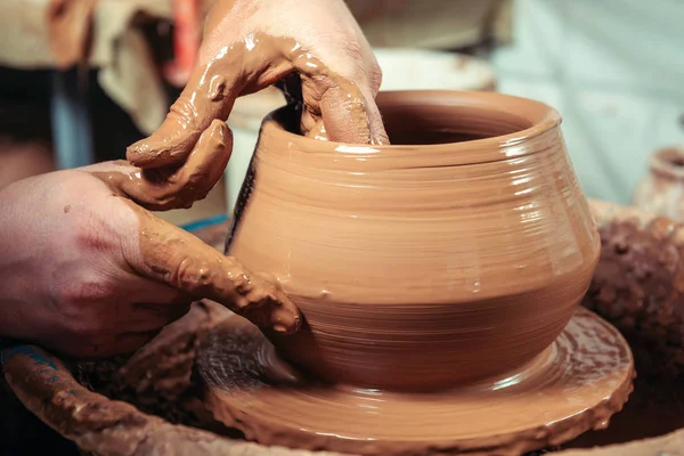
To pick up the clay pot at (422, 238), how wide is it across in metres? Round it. 0.17m
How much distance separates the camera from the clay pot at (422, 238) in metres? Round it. 0.58m
